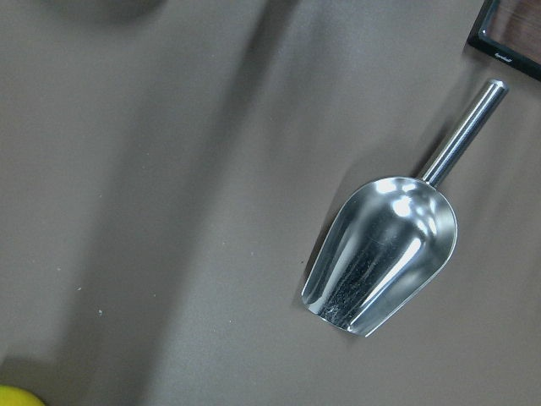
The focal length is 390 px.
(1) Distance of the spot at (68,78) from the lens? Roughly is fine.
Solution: Around 33 cm.
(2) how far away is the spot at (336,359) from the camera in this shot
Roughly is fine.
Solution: About 36 cm.
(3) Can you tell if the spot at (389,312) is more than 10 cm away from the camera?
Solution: Yes
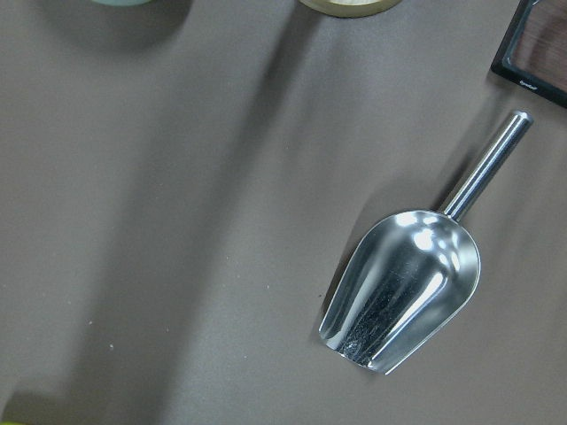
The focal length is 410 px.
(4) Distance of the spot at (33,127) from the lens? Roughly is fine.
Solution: Around 34 cm.
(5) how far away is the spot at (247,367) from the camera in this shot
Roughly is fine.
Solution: About 35 cm.
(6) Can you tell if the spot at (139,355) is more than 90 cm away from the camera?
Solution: No
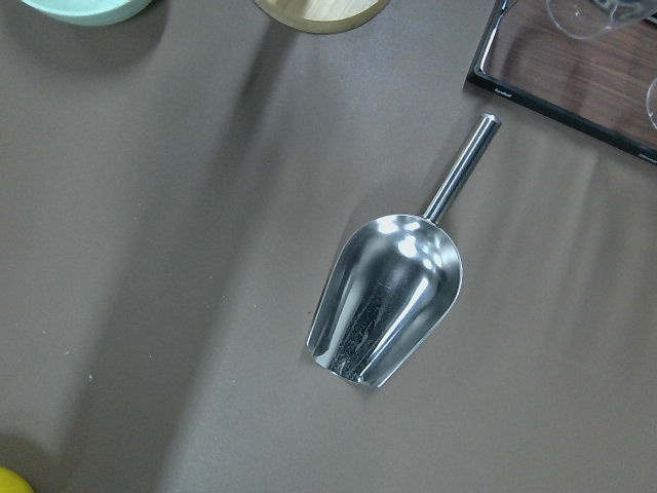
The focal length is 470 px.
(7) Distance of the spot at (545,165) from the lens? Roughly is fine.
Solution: Around 42 cm.
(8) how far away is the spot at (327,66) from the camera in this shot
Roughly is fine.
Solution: About 41 cm.
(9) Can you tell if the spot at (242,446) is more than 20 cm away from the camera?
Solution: Yes
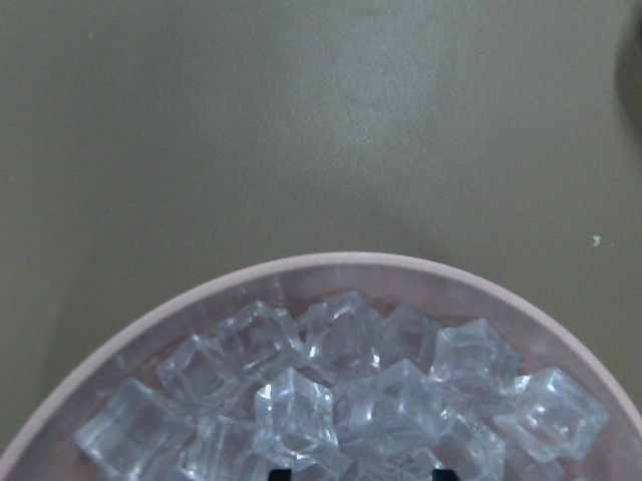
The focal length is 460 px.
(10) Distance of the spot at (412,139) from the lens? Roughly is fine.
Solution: Around 24 cm.
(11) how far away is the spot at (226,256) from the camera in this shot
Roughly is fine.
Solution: About 22 cm.
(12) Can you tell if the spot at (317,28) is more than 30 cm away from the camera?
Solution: No
